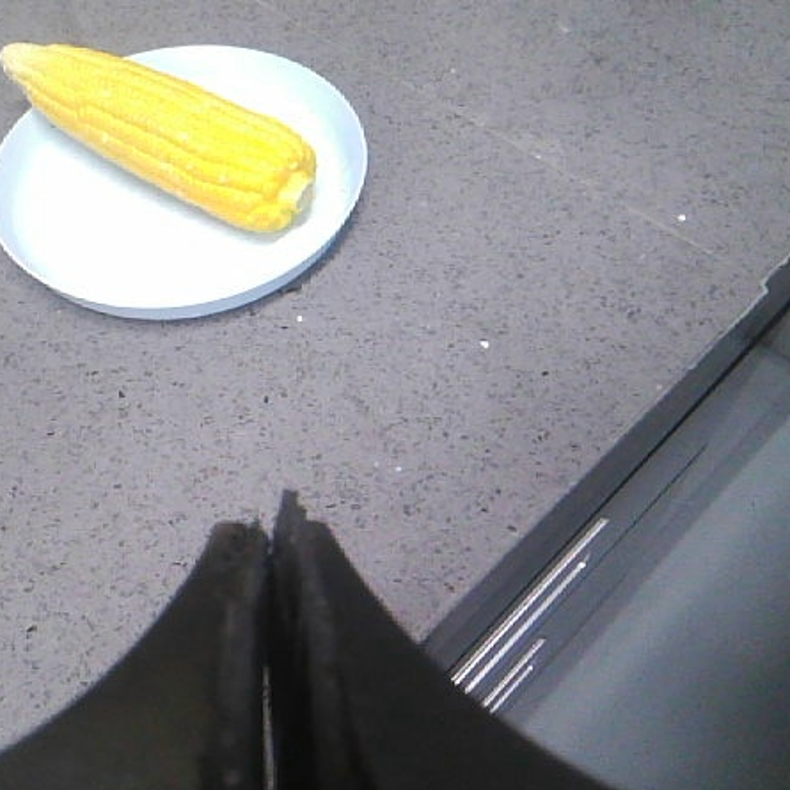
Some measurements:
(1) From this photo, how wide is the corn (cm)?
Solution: roughly 4.9 cm
